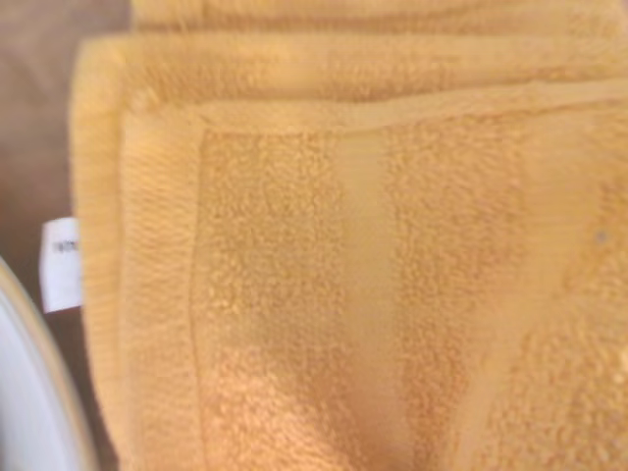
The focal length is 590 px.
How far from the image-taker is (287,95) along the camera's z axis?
18.8cm

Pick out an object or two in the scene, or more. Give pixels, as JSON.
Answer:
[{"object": "small white label", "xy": [59, 262]}, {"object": "towel", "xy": [352, 264]}]

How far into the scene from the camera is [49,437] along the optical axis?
167 mm

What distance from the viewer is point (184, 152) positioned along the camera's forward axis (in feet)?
0.603

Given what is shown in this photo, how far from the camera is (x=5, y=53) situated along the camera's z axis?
199 mm

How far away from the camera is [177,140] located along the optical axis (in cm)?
18.4
